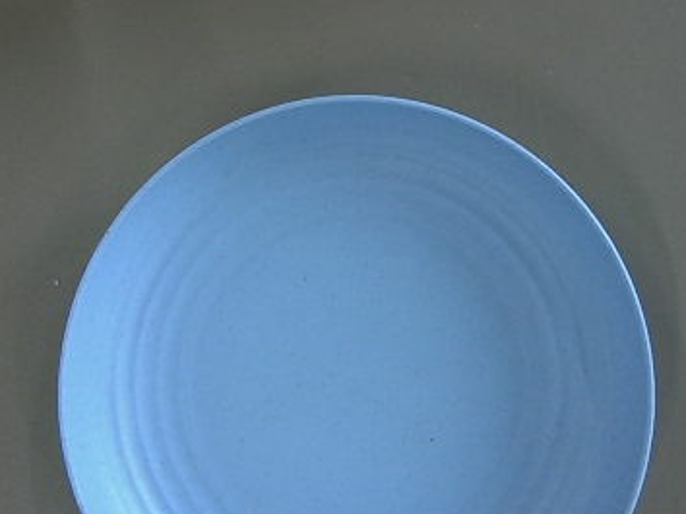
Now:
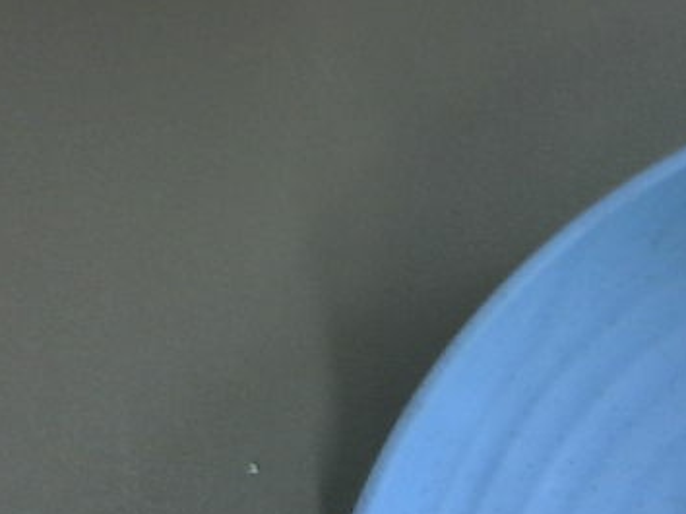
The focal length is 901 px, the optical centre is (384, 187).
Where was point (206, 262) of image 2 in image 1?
[37, 188]
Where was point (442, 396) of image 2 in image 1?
[122, 232]
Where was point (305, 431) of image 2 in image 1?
[80, 266]
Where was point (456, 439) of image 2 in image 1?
[134, 255]
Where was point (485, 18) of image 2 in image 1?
[166, 78]
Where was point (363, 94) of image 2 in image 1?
[111, 111]
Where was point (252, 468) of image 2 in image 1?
[56, 282]
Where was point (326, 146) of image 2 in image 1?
[93, 135]
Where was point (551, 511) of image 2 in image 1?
[185, 295]
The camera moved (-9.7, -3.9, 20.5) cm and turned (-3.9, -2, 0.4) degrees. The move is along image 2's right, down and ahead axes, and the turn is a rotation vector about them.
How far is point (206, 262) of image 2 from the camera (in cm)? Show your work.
Same point in image 1: (37, 188)
Lens distortion: small
Corrected for the turn = (37, 188) rotated by (3.9, 2, -0.4) degrees = (72, 129)
Shift in x = 72 - 206 = -134 px
Pixels from centre = 72 - 384 = -312 px
Depth = (focal length * move right - pixels from centre * move ahead) / shift = (901 * (-9.7) - (-312) * 20.5) / (-134) = (-8739.7 - (-6396)) / (-134) = -2343.7 / (-134) = 17.5 cm
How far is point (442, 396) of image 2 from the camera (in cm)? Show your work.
Same point in image 1: (122, 232)
Lens distortion: small
Corrected for the turn = (122, 232) rotated by (3.9, 2, -0.4) degrees = (156, 172)
Shift in x = 156 - 442 = -286 px
Pixels from centre = 156 - 384 = -228 px
Depth = (focal length * move right - pixels from centre * move ahead) / shift = (901 * (-9.7) - (-228) * 20.5) / (-286) = (-8739.7 - (-4674)) / (-286) = -4065.7 / (-286) = 14.2 cm
